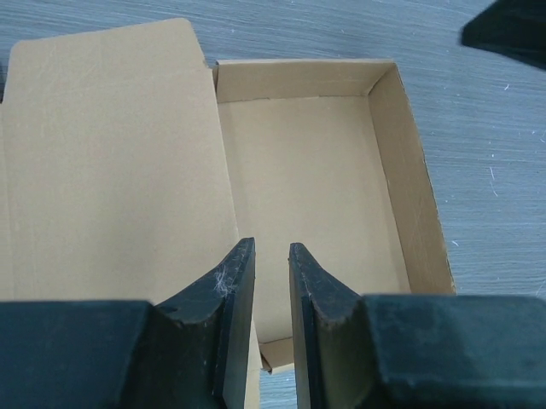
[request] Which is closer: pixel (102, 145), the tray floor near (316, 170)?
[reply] pixel (102, 145)
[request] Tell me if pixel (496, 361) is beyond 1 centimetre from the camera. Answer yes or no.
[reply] yes
